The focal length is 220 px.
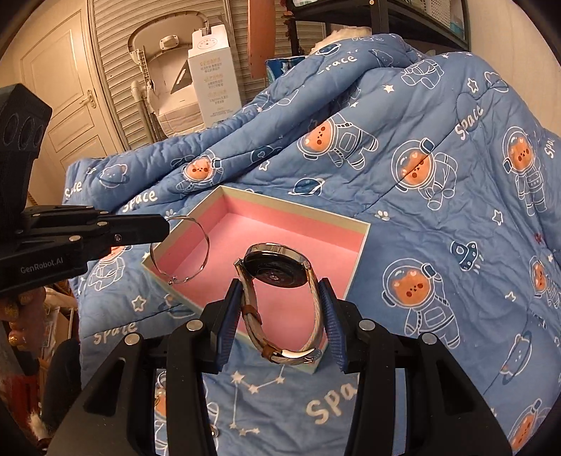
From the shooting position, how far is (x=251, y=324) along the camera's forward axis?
0.10m

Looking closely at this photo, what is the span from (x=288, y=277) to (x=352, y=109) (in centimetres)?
24.5

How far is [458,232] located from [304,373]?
0.27 m

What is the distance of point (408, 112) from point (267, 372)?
13.19 inches

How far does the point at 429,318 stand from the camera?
0.551 ft

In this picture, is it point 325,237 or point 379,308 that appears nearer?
point 379,308

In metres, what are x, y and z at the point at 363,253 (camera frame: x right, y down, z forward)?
(0.097, 0.030, 0.240)

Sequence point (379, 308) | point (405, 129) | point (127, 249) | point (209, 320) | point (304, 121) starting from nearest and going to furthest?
1. point (209, 320)
2. point (379, 308)
3. point (405, 129)
4. point (127, 249)
5. point (304, 121)

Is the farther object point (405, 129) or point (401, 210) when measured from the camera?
point (401, 210)

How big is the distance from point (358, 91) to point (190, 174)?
313mm

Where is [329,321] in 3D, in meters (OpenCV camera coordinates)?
(0.023, 0.043, 0.091)

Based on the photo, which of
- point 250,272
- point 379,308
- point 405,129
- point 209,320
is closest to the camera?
point 209,320

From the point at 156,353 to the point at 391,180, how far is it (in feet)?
1.01

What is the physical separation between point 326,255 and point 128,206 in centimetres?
32.4

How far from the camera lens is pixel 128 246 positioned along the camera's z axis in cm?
26.7

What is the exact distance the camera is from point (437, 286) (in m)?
0.19

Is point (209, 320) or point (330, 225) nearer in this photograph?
point (209, 320)

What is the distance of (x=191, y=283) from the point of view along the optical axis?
233mm

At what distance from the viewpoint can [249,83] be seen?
44.85 inches

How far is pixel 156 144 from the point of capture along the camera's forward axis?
323 mm

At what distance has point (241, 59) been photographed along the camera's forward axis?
1.00 m

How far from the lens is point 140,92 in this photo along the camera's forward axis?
857 mm

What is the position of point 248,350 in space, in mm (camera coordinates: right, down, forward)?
(-30, 113, 178)
